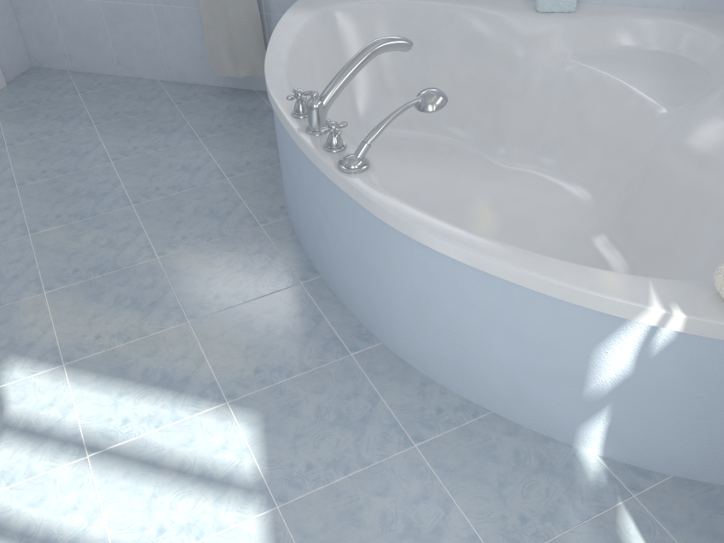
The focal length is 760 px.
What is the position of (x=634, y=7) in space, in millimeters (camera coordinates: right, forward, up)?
(909, 2519, 883)

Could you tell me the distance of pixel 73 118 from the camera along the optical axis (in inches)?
121

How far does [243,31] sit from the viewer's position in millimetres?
2979

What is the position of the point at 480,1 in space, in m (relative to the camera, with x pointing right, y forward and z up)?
(0.41, 2.64, 0.94)

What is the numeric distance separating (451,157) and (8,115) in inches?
72.8

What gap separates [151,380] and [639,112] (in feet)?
5.15

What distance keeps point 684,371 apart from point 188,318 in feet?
4.17

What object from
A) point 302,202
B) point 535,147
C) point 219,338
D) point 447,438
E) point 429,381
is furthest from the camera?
point 535,147

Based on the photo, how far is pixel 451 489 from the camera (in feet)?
5.25

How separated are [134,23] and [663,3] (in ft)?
6.84

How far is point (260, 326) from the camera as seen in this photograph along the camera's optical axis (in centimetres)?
204

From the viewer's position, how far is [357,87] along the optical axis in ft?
9.06

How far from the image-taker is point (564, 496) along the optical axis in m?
1.57

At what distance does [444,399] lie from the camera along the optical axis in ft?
5.91

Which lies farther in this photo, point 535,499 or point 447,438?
point 447,438

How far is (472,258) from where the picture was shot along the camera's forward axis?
1525 mm

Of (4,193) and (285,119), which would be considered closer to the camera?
(285,119)

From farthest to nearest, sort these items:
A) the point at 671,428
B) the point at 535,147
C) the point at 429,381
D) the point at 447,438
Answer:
1. the point at 535,147
2. the point at 429,381
3. the point at 447,438
4. the point at 671,428

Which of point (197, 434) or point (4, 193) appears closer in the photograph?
point (197, 434)

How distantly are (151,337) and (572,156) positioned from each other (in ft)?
4.69

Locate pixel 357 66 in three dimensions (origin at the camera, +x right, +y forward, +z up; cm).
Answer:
(-1, 188, 51)

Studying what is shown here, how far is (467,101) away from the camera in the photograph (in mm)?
2675

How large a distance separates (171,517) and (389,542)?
0.46 metres
